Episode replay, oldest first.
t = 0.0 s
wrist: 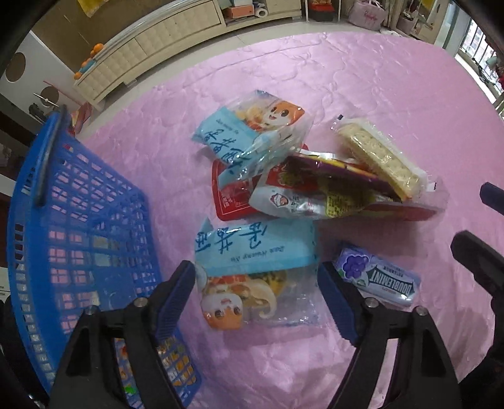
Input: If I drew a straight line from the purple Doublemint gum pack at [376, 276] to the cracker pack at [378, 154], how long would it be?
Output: 4 in
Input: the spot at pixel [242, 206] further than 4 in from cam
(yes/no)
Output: yes
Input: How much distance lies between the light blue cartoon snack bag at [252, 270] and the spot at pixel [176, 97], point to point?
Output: 9 in
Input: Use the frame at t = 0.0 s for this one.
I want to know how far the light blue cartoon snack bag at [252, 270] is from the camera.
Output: 4 in
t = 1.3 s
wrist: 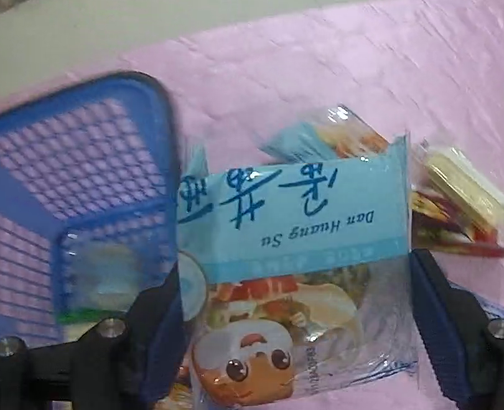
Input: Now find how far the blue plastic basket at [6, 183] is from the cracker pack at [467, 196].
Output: 14 in
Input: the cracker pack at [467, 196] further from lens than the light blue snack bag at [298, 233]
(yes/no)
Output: yes
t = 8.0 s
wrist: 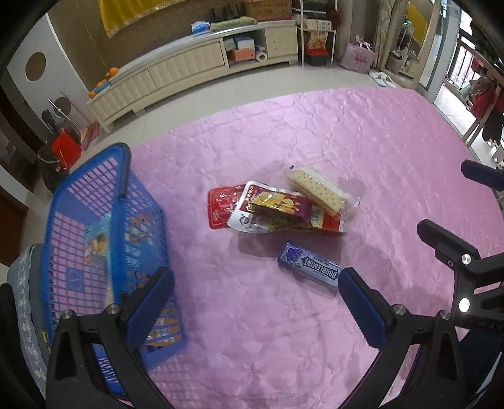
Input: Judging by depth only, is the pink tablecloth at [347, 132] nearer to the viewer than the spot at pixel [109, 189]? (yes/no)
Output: no
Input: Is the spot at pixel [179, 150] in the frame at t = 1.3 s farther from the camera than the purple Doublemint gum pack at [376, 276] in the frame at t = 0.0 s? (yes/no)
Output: yes
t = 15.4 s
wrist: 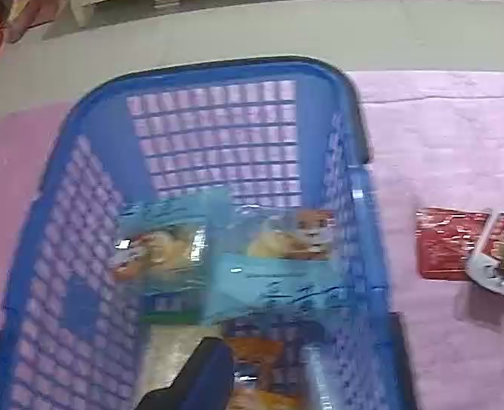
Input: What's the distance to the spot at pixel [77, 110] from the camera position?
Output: 11 in
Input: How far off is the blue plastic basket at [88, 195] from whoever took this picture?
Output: 11 in
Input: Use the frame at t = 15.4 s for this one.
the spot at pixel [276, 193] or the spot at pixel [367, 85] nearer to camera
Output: the spot at pixel [276, 193]
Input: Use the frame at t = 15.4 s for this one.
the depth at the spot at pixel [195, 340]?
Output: 11 in
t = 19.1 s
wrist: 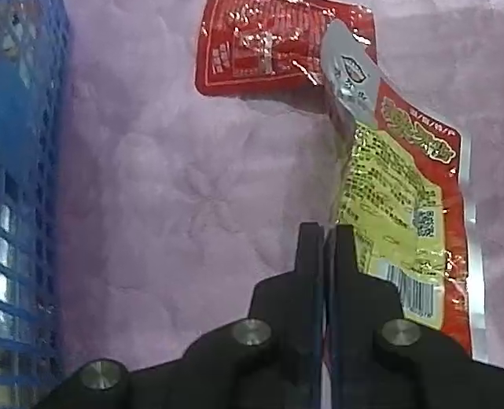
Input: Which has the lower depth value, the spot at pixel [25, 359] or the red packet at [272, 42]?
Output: the spot at pixel [25, 359]
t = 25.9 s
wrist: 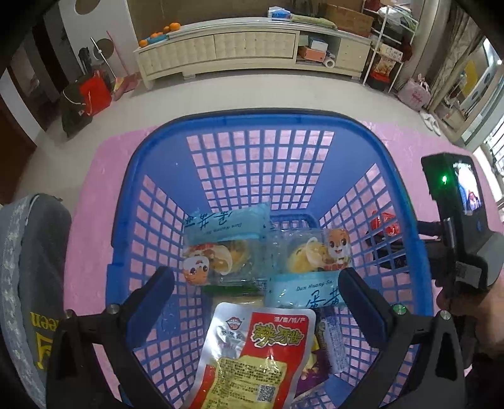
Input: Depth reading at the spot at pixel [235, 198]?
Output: 8 in
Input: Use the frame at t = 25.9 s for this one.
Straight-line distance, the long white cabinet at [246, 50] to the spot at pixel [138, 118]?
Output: 33 in
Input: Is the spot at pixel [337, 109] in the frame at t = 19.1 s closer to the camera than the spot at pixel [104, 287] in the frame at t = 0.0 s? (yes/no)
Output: no
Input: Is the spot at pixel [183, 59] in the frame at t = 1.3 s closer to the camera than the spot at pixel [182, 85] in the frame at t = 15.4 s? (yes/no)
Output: no
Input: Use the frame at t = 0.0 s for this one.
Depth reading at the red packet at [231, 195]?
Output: 6 in
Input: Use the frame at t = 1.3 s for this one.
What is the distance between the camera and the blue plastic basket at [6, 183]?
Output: 10 in
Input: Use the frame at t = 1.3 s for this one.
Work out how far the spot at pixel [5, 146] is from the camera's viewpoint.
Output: 9 in
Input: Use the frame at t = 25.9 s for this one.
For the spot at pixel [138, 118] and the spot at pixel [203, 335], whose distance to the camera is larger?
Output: the spot at pixel [138, 118]
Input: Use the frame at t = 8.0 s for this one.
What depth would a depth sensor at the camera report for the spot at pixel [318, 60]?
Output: 45 in
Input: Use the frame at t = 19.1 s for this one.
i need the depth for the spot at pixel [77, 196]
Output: 8 in
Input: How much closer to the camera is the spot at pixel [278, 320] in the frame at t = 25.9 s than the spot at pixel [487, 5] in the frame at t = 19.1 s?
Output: 4 in
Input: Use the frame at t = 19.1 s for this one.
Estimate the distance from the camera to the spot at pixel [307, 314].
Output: 4 in
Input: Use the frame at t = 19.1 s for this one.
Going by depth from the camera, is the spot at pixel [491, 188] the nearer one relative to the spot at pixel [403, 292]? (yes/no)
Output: no
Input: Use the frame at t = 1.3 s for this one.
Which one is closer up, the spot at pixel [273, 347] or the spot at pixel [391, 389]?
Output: the spot at pixel [273, 347]
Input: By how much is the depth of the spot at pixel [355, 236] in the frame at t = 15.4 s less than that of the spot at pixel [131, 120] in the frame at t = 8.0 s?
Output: 39 in
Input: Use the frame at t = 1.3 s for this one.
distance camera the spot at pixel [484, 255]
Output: 10 in
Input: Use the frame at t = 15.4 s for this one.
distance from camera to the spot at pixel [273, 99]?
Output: 11 in
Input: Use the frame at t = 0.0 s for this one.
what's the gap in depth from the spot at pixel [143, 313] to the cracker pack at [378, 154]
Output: 2 in
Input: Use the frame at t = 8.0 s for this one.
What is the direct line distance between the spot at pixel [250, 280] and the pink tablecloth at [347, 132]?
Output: 12 in
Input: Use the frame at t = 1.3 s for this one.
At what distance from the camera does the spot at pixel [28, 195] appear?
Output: 11 in
